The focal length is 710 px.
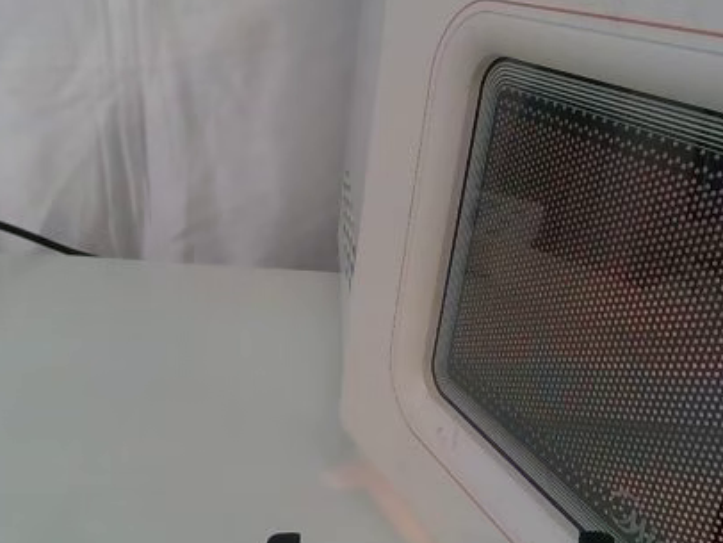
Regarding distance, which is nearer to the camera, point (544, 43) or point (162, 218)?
point (544, 43)

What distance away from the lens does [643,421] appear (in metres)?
0.209

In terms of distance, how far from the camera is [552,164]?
0.233 m

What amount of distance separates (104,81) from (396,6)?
1.209 feet

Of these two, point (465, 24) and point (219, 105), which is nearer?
point (465, 24)

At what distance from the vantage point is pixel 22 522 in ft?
0.963

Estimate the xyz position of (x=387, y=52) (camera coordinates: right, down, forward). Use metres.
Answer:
(0.010, -0.082, 0.271)

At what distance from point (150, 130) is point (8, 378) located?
10.20 inches

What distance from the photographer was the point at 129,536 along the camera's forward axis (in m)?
0.291

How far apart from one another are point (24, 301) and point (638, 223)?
0.398 meters

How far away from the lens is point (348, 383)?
1.076 feet

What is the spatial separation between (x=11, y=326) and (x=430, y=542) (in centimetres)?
28.9

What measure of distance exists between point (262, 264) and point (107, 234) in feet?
0.430

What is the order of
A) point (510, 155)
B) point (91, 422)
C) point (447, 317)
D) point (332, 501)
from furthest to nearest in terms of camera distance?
point (91, 422) > point (332, 501) > point (447, 317) > point (510, 155)

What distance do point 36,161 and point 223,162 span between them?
145 mm

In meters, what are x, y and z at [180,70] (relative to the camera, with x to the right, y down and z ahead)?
(-0.139, -0.156, 0.565)

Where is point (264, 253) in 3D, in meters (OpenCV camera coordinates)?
(-0.084, -0.015, 0.629)

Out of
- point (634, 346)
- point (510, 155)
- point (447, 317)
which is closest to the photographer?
point (634, 346)

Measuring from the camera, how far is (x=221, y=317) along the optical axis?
1.565ft

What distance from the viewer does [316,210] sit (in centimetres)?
61.5

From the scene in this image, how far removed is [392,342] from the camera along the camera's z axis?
1.032ft

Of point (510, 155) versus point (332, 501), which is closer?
point (510, 155)

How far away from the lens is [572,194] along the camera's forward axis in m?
0.227
